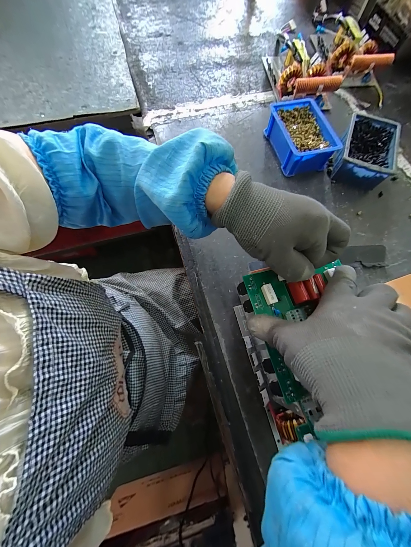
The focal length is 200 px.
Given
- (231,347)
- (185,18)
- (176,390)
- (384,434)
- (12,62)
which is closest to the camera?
(384,434)

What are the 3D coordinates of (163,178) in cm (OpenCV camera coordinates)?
(-3.9, -9.0, 19.2)

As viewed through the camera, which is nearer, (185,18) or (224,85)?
(224,85)

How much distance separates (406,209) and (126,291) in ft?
1.997

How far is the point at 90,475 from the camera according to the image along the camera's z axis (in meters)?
0.183

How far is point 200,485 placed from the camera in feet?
2.281

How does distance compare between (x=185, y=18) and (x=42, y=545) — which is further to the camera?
(x=185, y=18)

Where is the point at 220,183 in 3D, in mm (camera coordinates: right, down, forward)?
(14, -83, 186)

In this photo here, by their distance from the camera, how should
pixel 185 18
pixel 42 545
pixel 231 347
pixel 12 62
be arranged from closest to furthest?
pixel 42 545 < pixel 231 347 < pixel 12 62 < pixel 185 18

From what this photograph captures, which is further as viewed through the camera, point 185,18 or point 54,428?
point 185,18

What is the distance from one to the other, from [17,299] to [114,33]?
2.575ft

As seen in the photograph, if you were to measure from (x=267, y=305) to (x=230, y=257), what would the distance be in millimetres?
141

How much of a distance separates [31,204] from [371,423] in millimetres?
292

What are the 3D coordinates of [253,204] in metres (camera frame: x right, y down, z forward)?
(0.041, -0.059, 0.174)

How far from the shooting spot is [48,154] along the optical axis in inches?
7.87

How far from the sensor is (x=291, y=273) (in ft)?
0.635

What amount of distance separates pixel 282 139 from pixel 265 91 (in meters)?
0.219

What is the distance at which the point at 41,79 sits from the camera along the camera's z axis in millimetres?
491

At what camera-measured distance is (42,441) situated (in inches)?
5.92

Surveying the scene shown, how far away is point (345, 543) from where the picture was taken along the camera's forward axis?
86mm

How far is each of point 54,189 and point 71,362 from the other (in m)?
0.167

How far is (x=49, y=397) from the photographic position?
6.38 inches

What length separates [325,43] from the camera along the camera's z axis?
591mm
